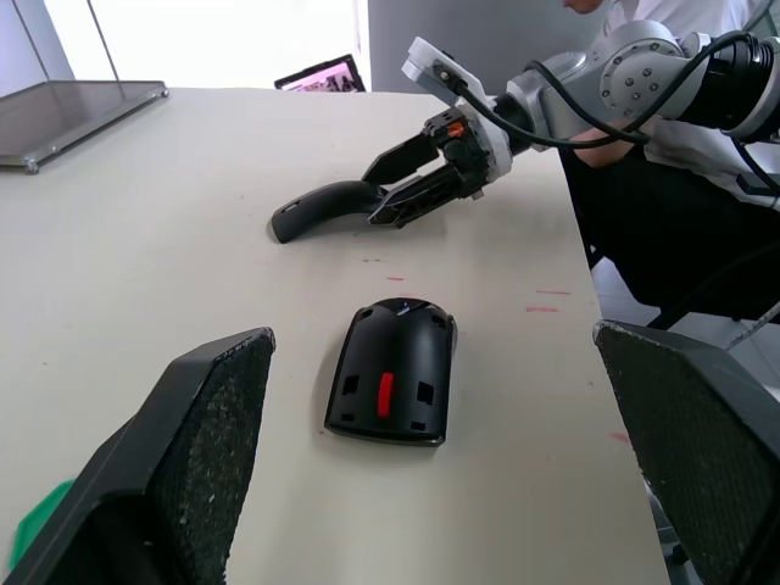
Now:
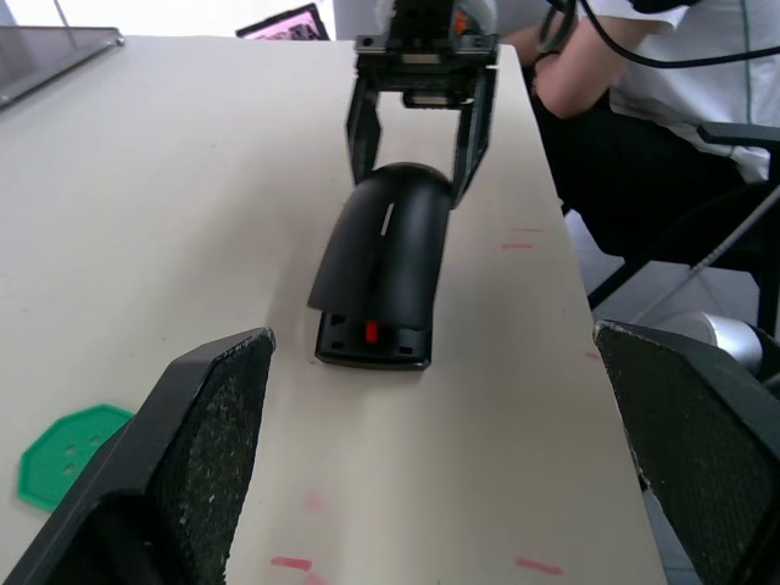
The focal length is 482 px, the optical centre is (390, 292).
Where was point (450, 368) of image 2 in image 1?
[466, 445]
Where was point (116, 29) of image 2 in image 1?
[162, 82]
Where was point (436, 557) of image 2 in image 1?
out of view
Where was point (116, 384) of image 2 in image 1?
hidden
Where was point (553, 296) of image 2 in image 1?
[580, 367]
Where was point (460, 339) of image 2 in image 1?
[478, 412]
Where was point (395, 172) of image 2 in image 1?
moved
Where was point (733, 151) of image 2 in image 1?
[776, 202]
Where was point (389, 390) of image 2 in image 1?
[400, 467]
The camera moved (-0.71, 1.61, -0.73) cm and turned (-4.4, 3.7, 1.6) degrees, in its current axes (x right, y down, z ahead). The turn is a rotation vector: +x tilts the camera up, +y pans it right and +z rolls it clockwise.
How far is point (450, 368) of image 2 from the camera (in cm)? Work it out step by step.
In image 1: (466, 445)
Lens distortion: small
Without the rotation = (466, 445) rotated by (4.4, -3.7, -1.6) degrees = (437, 402)
Disparity in y = 402 - 368 = 34 px
Pixels from centre = 402 - 292 = 110 px
Depth = (focal length * move down - pixels from centre * move ahead) / disparity = (482 * 1.61 - 110 * (-0.73)) / 34 = (776.02 - (-80.3)) / 34 = 856.32 / 34 = 25.2 cm
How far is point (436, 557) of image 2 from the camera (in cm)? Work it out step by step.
In image 1: out of view, so can't triangulate
Estimated depth: about 17.6 cm
